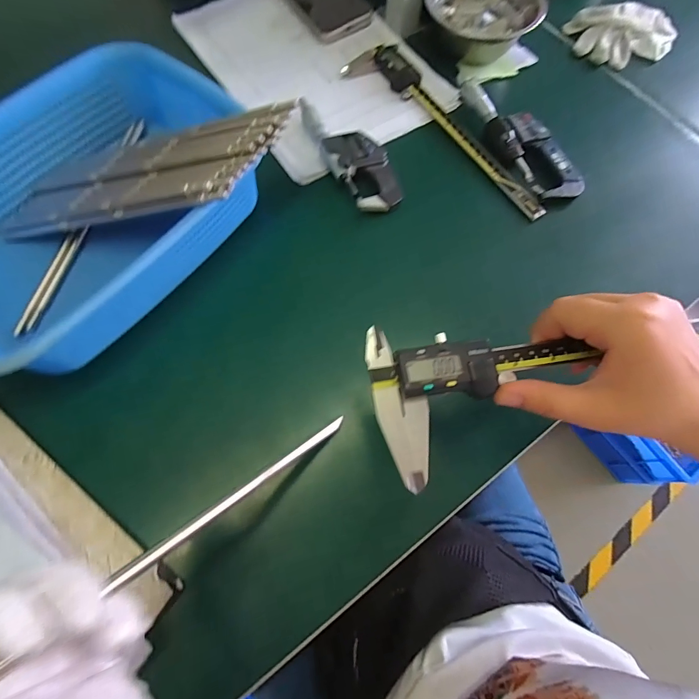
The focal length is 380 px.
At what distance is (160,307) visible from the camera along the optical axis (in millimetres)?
332

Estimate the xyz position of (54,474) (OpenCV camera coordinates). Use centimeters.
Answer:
(-22.4, 9.5, 28.7)

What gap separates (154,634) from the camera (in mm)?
252

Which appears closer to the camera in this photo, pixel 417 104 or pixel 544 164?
pixel 544 164

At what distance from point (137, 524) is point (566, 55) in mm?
658

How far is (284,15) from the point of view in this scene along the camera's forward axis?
460mm

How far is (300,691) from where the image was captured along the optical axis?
0.396 m

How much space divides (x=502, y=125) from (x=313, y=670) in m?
0.592

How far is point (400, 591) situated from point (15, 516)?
11.57 inches

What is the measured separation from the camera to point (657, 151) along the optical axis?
0.444 meters

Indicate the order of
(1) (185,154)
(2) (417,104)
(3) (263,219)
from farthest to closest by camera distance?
1. (2) (417,104)
2. (3) (263,219)
3. (1) (185,154)

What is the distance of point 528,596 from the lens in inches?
13.42

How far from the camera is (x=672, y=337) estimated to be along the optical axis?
0.200 metres

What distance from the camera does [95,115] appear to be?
0.367 m

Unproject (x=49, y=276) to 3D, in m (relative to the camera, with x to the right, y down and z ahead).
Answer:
(-0.260, -0.063, 0.329)

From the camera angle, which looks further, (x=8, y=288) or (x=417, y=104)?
(x=417, y=104)

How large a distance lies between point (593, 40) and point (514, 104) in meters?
0.095

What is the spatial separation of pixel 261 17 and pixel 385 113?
0.209 metres

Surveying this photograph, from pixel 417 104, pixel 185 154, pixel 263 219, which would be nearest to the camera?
pixel 185 154

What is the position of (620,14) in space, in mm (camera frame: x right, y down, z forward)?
(316, -391, 443)

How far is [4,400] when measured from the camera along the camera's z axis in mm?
305

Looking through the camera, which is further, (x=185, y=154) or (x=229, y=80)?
(x=229, y=80)

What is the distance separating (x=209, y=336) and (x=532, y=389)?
0.261 m
